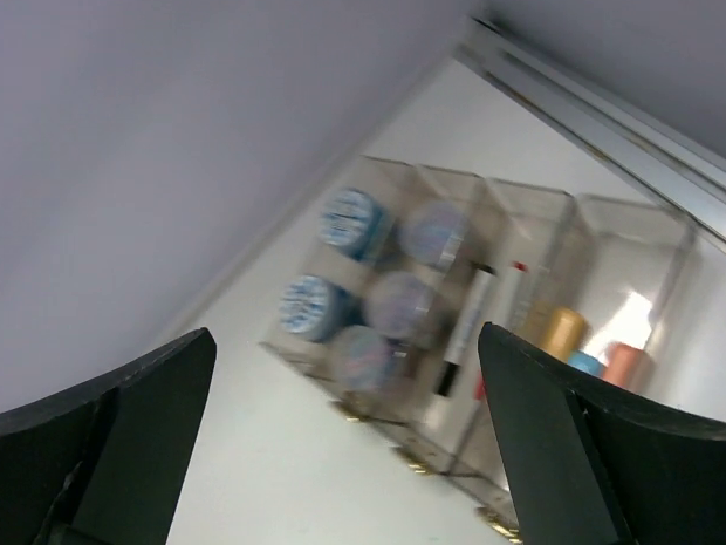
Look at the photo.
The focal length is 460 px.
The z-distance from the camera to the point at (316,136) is 23.8 inches.
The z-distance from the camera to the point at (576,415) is 3.2 inches.
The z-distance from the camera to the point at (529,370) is 4.1 inches.
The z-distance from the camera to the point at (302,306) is 17.6 inches.
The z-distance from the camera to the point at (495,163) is 18.3 inches.
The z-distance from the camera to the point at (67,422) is 3.0 inches.
